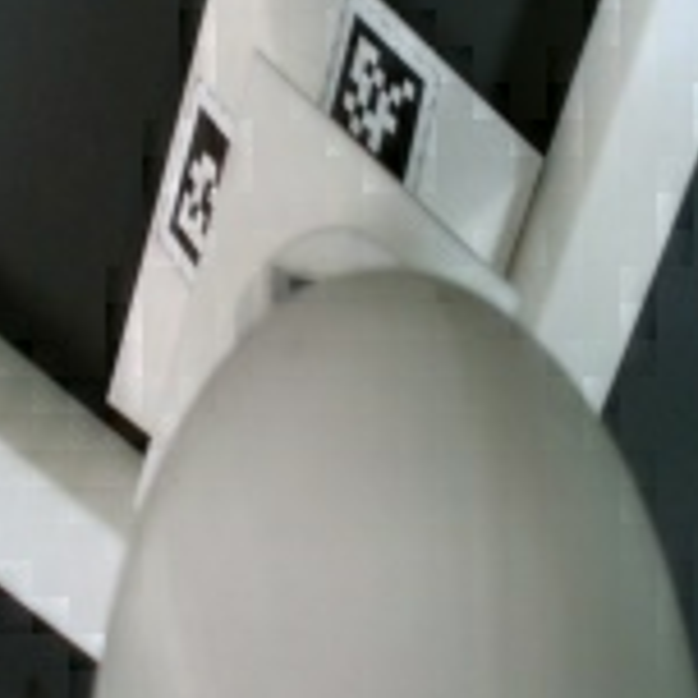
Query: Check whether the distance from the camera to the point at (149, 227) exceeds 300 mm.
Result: nope
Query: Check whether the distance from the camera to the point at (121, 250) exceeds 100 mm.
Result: yep
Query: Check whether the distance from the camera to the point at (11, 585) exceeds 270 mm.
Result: nope
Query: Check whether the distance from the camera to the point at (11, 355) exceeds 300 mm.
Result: nope
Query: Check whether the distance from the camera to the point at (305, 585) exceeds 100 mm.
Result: nope
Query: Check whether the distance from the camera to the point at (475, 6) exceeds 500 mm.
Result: nope
